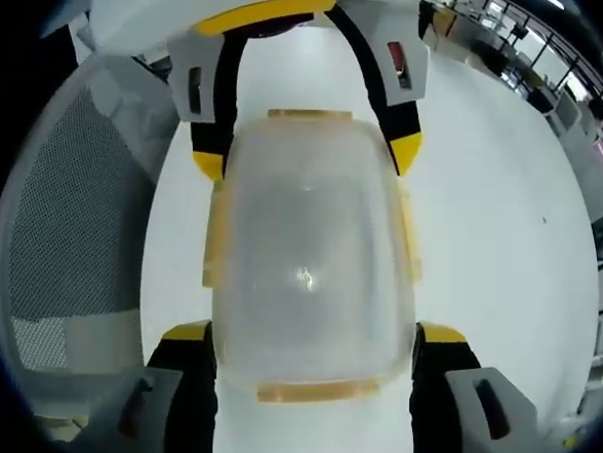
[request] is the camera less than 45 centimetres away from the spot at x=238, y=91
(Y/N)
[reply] Y.
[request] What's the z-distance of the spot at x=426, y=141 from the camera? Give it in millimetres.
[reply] The camera is 233 millimetres from the spot at x=426, y=141.
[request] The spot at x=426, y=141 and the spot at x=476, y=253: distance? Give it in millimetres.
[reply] Straight line: 152 millimetres.
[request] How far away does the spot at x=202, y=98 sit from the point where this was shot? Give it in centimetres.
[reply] Its depth is about 8.5 centimetres.
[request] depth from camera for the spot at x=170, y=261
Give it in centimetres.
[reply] The camera is 18.1 centimetres from the spot at x=170, y=261.
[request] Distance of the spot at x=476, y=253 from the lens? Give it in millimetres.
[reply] Around 184 millimetres.
